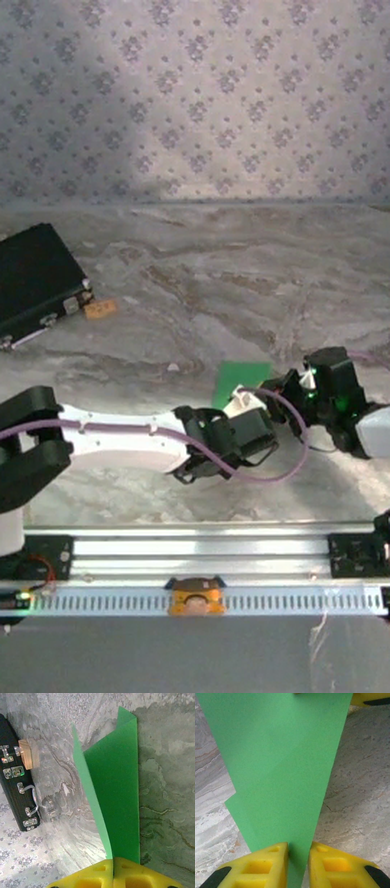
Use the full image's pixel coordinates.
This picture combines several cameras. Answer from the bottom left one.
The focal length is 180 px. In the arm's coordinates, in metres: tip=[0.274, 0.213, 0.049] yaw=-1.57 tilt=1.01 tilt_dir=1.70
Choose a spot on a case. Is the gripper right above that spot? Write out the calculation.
Case: at (1, 769)
Spot straight below the gripper: (159, 841)
Error right in the picture ≈ -0.386 m
Error up in the picture ≈ -0.057 m, ignoring height (the point only appears above the landing spot because of the viewpoint)
Picture right, in the arm's axes = (cos(yaw), sin(yaw)) = (cos(-1.57), sin(-1.57)) = (0.001, -1.000)
Picture up, in the arm's axes = (-sin(yaw), cos(yaw)) = (1.000, 0.001)
Move = error right · picture right + error up · picture up = -0.386 · (0.001, -1.000) + (-0.057) · (1.000, 0.001) = (-0.057, 0.386) m
Target = tip + move = (0.274, 0.213) + (-0.057, 0.386) = (0.217, 0.599) m
Length of the move = √((-0.057)² + 0.386²) = 0.390 m
Lined up (within 0.02 m)? 0.390 ≥ 0.02, so no
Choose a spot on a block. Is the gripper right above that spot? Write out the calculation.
Block: at (28, 753)
Spot straight below the gripper: (159, 841)
Error right in the picture ≈ -0.337 m
Error up in the picture ≈ -0.021 m, ignoring height (the point only appears above the landing spot because of the viewpoint)
Picture right, in the arm's axes = (cos(yaw), sin(yaw)) = (cos(-1.57), sin(-1.57)) = (0.001, -1.000)
Picture up, in the arm's axes = (-sin(yaw), cos(yaw)) = (1.000, 0.001)
Move = error right · picture right + error up · picture up = -0.337 · (0.001, -1.000) + (-0.021) · (1.000, 0.001) = (-0.021, 0.337) m
Target = tip + move = (0.274, 0.213) + (-0.021, 0.337) = (0.253, 0.550) m
Length of the move = √((-0.021)² + 0.337²) = 0.338 m
Lined up (within 0.02 m)? 0.338 ≥ 0.02, so no
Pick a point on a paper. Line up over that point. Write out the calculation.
Paper: at (117, 783)
Spot straight below the gripper: (159, 841)
Error right in the picture ≈ -0.030 m
Error up in the picture ≈ 0.031 m
Picture right, in the arm's axes = (cos(yaw), sin(yaw)) = (cos(-1.57), sin(-1.57)) = (0.001, -1.000)
Picture up, in the arm's axes = (-sin(yaw), cos(yaw)) = (1.000, 0.001)
Move = error right · picture right + error up · picture up = -0.030 · (0.001, -1.000) + 0.031 · (1.000, 0.001) = (0.031, 0.030) m
Target = tip + move = (0.274, 0.213) + (0.031, 0.030) = (0.305, 0.243) m
Length of the move = √(0.031² + 0.030²) = 0.043 m
Lined up before the move (within 0.02 m)? 0.043 ≥ 0.02, so no
